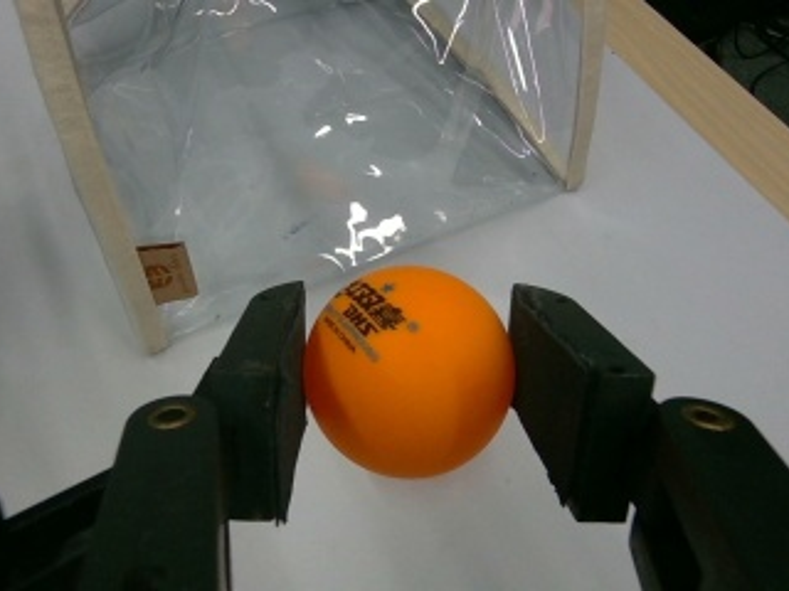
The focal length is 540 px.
I'm about to grab the orange ball. How wide is it?
32 mm
Grasp planning: width of the brown label?
17 mm
Would you say the brown label or the orange ball is farther from the camera?
The brown label
